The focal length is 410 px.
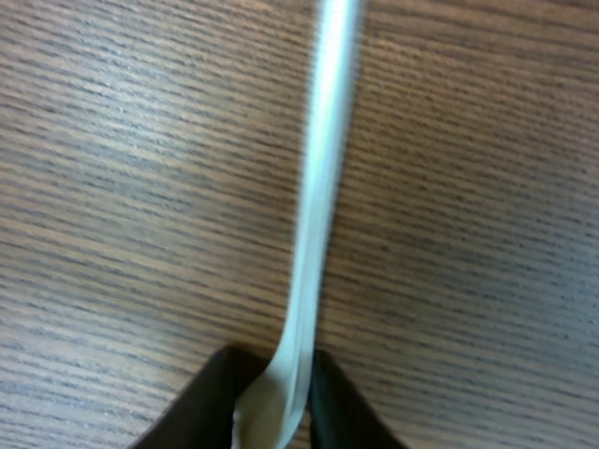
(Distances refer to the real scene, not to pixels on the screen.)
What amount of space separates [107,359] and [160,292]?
22 mm

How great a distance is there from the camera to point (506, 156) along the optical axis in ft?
0.310

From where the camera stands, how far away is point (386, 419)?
0.335 feet

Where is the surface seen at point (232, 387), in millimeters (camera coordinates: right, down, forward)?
(-16, 38, 93)

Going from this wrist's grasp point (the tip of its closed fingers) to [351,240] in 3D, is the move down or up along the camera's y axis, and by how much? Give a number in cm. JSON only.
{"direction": "up", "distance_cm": 3.0}

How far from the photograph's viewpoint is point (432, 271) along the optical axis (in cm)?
9.7

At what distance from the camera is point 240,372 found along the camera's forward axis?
0.098 meters

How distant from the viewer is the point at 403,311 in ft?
0.322

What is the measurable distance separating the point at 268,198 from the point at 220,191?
1.1 cm

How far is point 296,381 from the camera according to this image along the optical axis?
98 millimetres

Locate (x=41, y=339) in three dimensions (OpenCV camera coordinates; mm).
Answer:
(-63, 28, 94)

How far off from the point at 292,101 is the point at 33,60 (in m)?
0.058

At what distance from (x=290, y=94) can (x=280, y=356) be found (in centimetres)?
6.1

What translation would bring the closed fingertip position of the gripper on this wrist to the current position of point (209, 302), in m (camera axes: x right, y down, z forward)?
(-0.015, -0.015, 0.000)

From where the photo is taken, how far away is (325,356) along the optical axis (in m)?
0.088

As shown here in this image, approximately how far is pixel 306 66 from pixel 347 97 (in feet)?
0.037

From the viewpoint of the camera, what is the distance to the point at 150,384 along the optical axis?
9.7 centimetres

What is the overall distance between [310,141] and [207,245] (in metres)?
0.033

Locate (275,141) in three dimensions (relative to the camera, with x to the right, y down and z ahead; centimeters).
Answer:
(-0.6, -1.9, 9.1)

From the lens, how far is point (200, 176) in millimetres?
91

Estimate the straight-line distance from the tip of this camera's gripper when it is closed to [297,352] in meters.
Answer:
0.007

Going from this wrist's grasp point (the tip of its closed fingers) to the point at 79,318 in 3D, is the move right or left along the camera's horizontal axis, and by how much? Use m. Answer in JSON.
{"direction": "left", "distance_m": 0.046}
